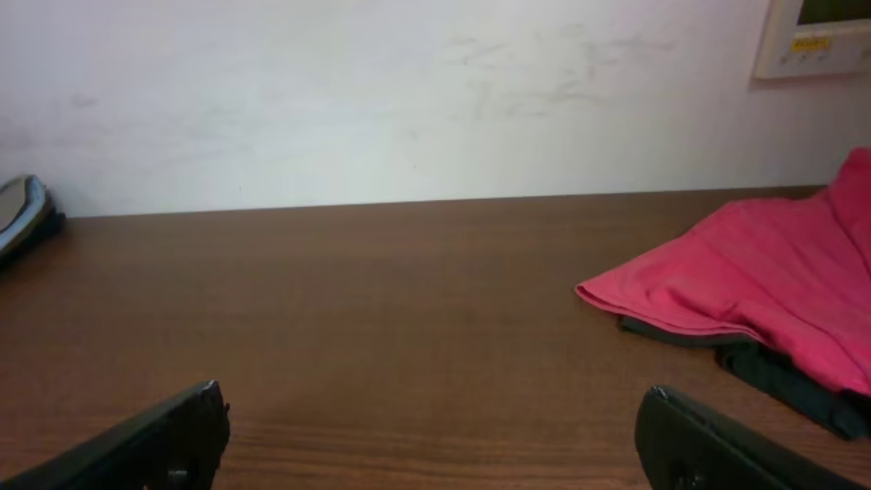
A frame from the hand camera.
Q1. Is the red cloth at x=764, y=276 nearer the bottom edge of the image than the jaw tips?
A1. no

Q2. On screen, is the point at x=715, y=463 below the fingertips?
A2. yes

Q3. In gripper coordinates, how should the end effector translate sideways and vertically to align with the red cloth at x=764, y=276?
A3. 29.9 cm right / 12.1 cm down

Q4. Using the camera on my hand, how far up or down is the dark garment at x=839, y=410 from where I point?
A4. 13.6 cm down

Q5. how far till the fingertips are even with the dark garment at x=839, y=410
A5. 13.4 cm

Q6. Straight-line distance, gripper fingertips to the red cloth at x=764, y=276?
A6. 42.6 cm

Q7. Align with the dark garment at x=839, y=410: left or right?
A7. right

